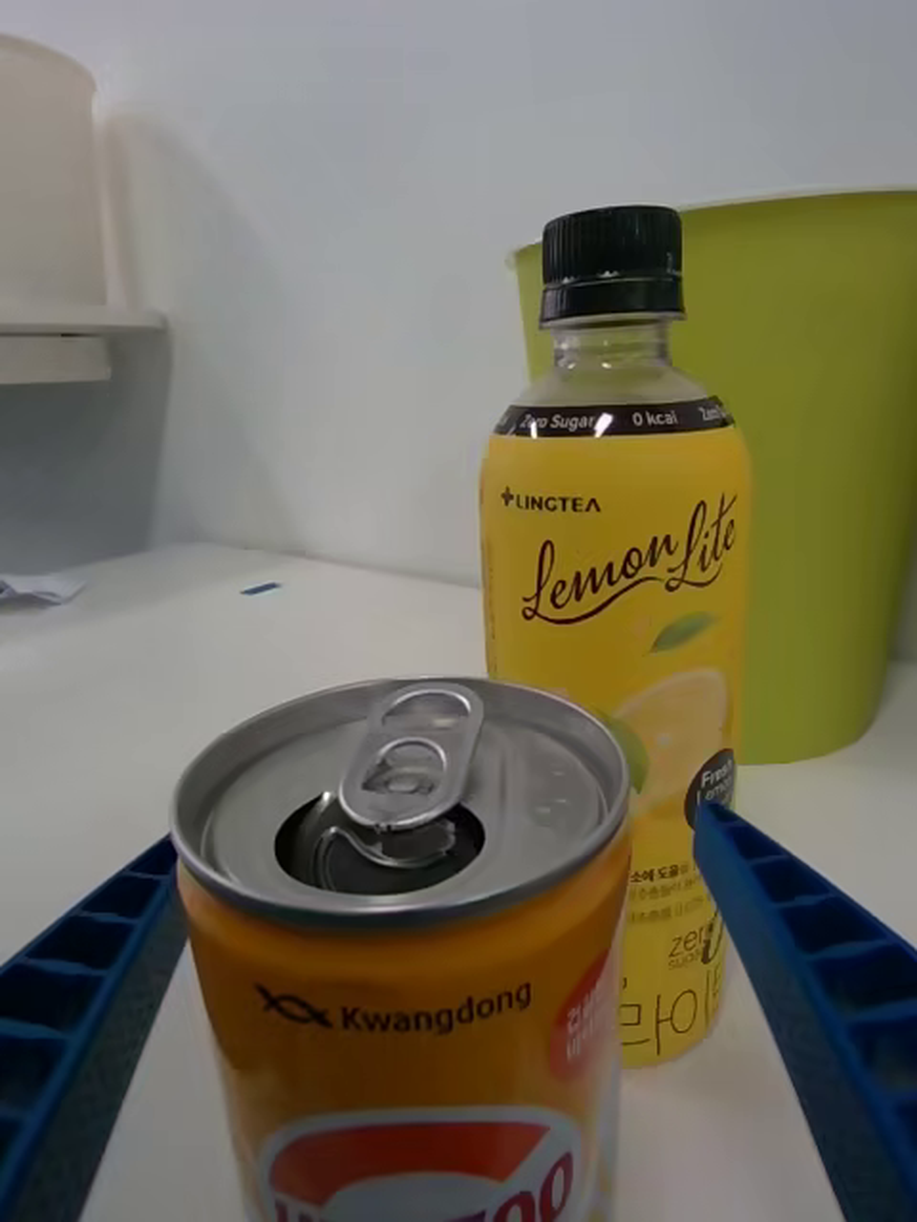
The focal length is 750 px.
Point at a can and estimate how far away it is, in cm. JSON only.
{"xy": [411, 955], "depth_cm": 6.4}
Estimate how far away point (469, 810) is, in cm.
8.2
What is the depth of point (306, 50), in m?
0.596
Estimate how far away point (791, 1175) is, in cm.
16.7
